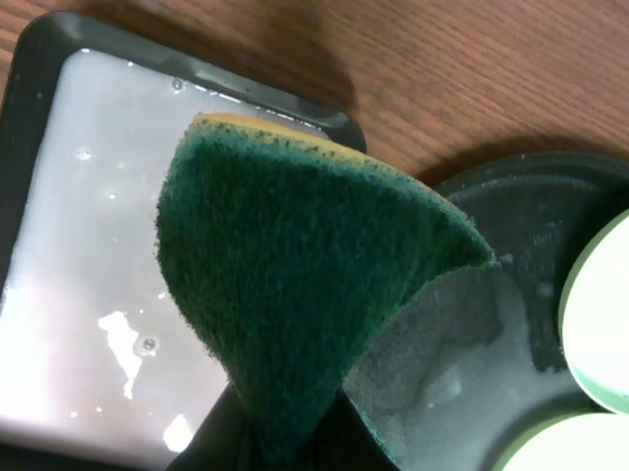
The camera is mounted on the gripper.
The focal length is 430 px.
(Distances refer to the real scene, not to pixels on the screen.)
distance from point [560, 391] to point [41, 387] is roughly 38.0 cm
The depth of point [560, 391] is 34.7 cm.
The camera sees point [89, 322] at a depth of 26.0 cm.
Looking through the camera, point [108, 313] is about 26.2 cm away.
